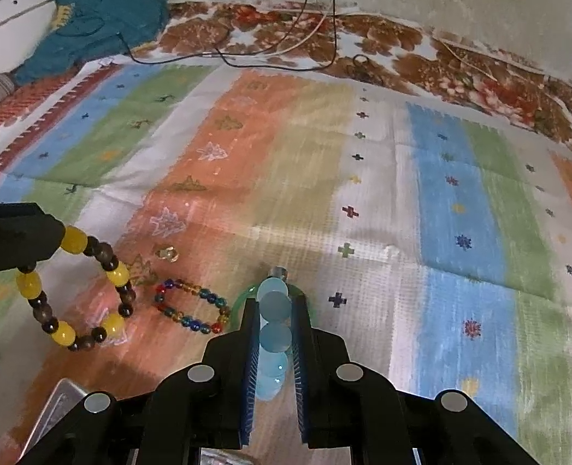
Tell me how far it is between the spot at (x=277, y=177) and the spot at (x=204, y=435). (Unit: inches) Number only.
14.1

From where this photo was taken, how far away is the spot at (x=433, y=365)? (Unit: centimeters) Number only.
26.0

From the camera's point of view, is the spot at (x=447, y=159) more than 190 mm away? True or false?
true

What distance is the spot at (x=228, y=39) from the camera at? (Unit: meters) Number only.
0.708

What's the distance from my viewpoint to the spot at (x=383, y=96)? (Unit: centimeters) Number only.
57.7

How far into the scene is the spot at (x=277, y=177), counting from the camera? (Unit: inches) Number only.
16.0

